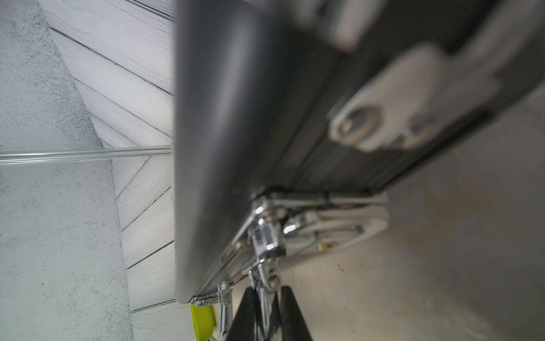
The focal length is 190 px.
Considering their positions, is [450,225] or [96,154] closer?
[450,225]

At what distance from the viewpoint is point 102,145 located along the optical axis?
715 millimetres

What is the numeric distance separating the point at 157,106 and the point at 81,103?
19.8 centimetres

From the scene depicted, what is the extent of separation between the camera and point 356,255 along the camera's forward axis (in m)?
0.12

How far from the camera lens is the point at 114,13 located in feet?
1.38

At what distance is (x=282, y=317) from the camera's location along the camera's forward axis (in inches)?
2.88

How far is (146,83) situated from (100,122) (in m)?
0.23

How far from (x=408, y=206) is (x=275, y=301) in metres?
0.07

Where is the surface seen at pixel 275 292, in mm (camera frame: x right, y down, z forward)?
(2, 44, 82)

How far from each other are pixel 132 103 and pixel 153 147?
21.5cm

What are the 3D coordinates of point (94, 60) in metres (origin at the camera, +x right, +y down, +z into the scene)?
(-0.443, -0.285, 0.481)

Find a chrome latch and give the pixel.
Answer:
(267, 239)

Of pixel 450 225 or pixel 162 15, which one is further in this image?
pixel 162 15

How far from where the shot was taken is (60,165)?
2.223 feet

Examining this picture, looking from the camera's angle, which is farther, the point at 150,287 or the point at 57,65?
the point at 150,287

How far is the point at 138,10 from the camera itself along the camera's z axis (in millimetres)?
425

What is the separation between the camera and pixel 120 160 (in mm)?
768

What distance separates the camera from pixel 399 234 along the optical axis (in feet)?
0.31
